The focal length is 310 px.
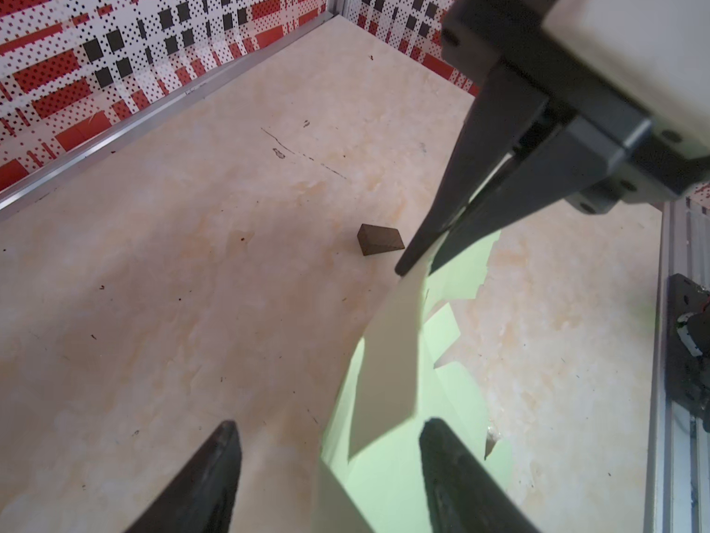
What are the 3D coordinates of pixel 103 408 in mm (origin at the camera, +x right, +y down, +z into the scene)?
(-221, 116, 264)

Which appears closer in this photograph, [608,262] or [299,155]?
[299,155]

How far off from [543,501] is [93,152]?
62.6 cm

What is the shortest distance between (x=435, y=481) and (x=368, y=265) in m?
0.314

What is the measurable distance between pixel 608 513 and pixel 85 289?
0.565m

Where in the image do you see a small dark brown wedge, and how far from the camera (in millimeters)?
(380, 240), 397 millimeters

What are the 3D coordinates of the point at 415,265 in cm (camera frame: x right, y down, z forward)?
(2.4, -0.1, 13.2)

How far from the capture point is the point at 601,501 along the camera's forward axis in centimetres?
34.4

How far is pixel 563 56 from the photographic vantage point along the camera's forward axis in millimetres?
100

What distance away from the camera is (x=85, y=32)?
33.9 cm

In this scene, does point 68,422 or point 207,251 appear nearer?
point 68,422

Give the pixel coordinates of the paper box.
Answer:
[386,487]

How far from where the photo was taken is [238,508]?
261 millimetres

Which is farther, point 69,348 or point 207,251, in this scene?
point 207,251

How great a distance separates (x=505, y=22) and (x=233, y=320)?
31.0 cm

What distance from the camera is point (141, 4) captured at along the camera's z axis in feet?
1.232

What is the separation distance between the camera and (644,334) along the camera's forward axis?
0.460 metres

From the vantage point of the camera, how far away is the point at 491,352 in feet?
1.269

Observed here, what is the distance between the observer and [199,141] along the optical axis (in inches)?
16.40
